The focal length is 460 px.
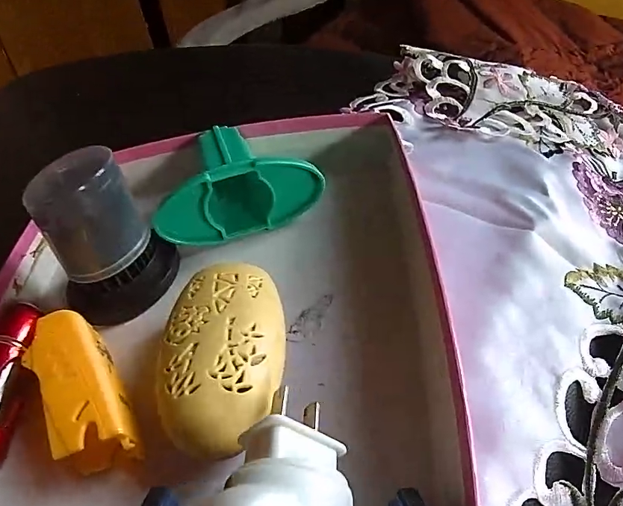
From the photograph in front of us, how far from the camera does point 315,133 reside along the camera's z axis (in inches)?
9.41

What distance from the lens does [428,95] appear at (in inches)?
11.83

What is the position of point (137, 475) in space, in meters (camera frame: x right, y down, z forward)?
(-0.060, 0.073, 0.134)

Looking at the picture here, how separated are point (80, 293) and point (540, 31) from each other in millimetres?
639

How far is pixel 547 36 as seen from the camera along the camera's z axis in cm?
52.6

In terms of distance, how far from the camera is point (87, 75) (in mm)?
505

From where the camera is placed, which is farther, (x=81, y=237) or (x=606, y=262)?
(x=606, y=262)

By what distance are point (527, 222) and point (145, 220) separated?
175mm

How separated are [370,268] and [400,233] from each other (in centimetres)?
2.2

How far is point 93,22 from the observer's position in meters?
0.889

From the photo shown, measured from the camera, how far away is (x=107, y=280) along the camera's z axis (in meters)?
0.179

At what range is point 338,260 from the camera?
0.644ft

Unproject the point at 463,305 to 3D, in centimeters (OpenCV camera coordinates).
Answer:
(6.0, 1.9, 17.5)

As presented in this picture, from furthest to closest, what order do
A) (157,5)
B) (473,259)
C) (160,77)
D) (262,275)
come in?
(157,5), (160,77), (473,259), (262,275)

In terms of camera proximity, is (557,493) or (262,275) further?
(262,275)

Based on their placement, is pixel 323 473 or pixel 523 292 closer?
pixel 323 473

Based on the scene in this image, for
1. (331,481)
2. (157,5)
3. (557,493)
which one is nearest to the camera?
(331,481)

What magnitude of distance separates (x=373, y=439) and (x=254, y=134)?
16.8 centimetres

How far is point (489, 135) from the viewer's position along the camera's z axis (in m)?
0.269

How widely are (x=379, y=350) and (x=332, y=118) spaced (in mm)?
132

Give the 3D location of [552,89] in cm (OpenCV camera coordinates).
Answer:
(17.2, -13.1, 29.0)

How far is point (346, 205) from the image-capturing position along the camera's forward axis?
0.222m

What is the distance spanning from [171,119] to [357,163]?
0.578 ft
